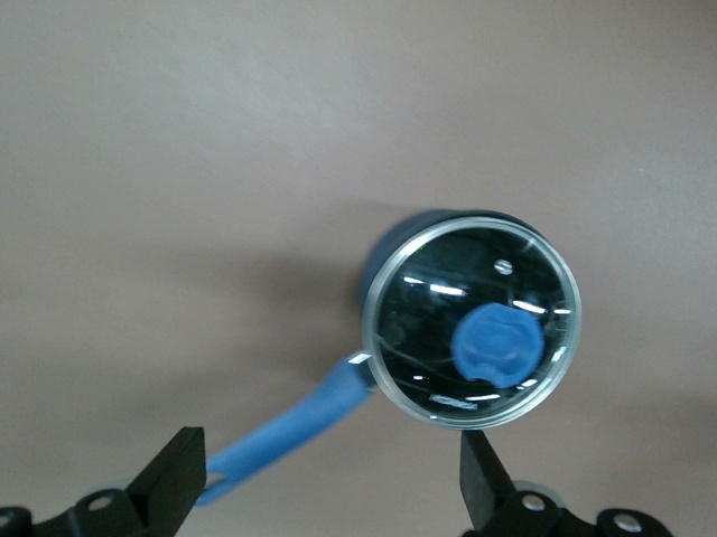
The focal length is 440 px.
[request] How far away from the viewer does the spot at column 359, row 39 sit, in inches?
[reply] I'd estimate 14.2 in.
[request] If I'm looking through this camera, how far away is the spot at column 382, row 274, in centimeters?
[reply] It's roughly 32.2 cm from the lens.
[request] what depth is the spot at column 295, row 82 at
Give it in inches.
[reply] It's about 14.2 in away.
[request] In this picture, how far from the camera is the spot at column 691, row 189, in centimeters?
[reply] The spot at column 691, row 189 sits about 43.2 cm away.
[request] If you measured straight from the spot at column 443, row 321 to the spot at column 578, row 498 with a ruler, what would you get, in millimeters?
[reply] Best guess: 342 mm.
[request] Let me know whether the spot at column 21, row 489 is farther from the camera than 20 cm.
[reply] Yes.
